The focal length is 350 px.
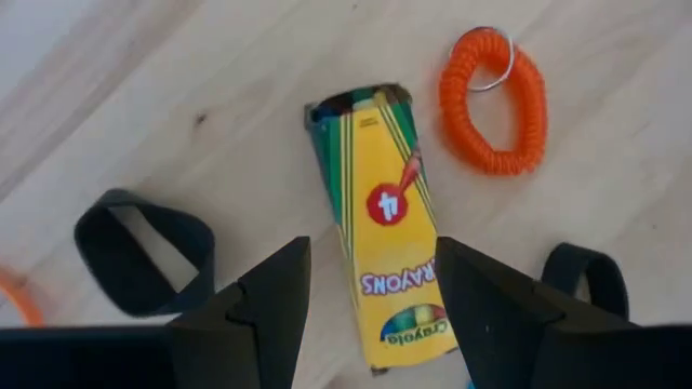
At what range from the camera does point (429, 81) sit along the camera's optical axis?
0.141m

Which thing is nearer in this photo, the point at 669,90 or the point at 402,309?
the point at 402,309

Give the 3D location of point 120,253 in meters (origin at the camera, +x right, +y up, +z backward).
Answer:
(-0.081, -0.022, -0.127)

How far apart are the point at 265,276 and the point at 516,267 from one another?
0.389 feet

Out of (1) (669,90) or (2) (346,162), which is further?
(1) (669,90)

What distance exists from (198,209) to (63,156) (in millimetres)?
53

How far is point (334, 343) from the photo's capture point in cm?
14.5

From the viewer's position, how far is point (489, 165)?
0.463 ft

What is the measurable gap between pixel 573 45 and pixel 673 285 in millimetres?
117

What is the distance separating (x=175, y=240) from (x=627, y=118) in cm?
19.4

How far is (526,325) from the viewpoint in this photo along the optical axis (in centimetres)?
6.4

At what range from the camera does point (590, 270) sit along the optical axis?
0.472ft

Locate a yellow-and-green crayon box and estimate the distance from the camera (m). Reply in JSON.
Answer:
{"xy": [384, 259], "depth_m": 0.127}

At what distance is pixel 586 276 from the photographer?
14.7cm

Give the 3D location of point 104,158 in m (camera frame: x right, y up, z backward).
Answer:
(-0.091, 0.013, -0.132)

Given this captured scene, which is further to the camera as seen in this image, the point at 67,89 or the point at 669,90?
the point at 669,90

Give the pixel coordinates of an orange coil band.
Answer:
(492, 103)

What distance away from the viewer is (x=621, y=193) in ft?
0.500

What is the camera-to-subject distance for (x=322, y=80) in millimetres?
138
